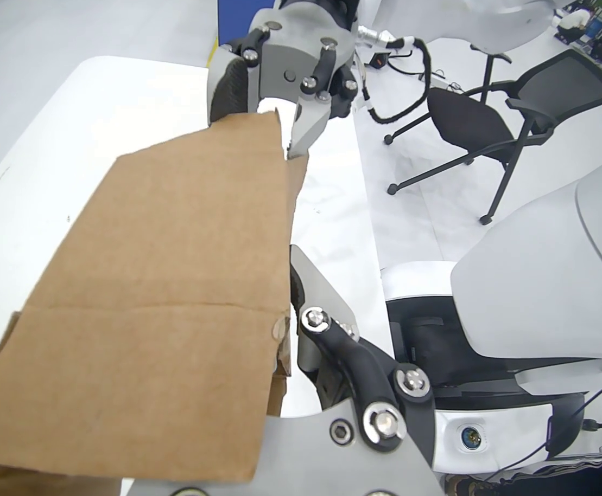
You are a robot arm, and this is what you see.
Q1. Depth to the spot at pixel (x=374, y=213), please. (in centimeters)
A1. 139.3 centimeters

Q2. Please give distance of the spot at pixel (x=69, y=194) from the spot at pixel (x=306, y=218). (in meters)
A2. 0.352 meters

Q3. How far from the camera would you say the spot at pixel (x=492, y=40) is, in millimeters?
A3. 298 millimeters

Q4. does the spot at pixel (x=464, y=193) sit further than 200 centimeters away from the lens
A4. no

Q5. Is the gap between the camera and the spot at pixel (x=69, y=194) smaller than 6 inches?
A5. no

